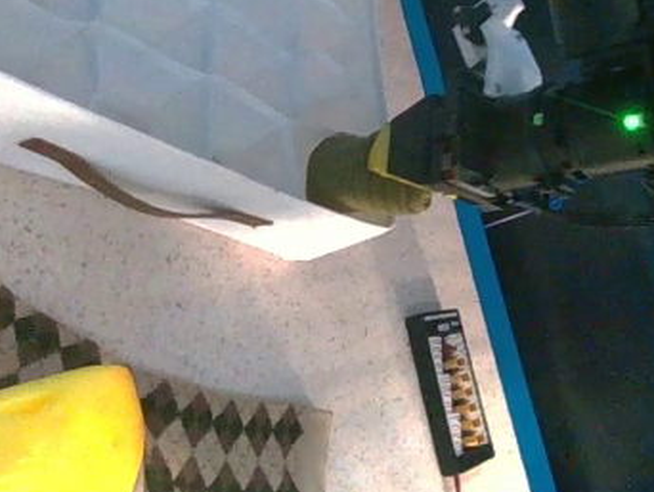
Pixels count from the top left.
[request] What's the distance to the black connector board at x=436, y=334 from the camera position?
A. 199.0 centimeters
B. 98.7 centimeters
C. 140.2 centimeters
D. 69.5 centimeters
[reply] D. 69.5 centimeters
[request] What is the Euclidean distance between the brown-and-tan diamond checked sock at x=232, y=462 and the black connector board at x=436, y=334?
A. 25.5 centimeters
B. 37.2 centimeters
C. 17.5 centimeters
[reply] A. 25.5 centimeters
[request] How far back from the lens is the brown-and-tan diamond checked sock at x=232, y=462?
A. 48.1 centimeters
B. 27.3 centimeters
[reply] A. 48.1 centimeters
